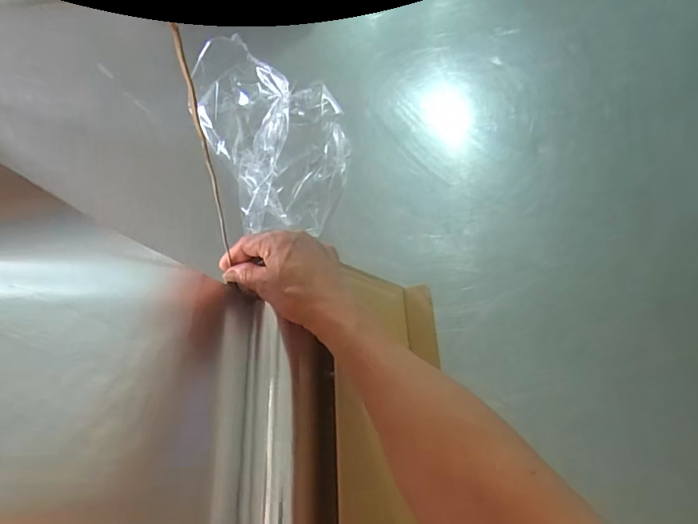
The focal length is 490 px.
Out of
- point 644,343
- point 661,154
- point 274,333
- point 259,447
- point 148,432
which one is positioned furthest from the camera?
point 661,154

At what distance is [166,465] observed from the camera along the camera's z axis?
0.369m

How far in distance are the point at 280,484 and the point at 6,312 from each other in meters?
0.271

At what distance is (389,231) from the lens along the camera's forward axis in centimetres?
64.3

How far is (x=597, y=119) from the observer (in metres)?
0.712

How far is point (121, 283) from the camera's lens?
377 mm

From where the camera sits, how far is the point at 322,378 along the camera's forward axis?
0.502 m

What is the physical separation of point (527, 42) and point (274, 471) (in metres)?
0.740

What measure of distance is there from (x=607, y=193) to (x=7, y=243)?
64.7 cm

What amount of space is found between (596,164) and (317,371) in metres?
0.462

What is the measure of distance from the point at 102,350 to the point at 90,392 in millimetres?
32

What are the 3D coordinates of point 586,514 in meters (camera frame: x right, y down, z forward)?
(0.124, 0.133, 0.268)

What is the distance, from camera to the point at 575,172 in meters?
0.668

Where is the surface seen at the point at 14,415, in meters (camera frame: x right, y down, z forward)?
(-0.205, 0.094, 0.287)

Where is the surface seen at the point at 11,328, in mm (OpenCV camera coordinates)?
(-214, 42, 296)

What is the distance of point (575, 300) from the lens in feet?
2.002

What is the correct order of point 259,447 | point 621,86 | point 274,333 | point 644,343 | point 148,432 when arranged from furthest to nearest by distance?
point 621,86, point 644,343, point 274,333, point 259,447, point 148,432

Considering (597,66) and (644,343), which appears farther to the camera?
(597,66)

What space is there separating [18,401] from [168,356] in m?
0.126

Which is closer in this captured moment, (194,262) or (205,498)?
(205,498)

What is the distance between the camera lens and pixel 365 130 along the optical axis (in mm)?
730

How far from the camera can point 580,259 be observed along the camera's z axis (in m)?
0.619

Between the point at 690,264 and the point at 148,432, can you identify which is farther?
the point at 690,264
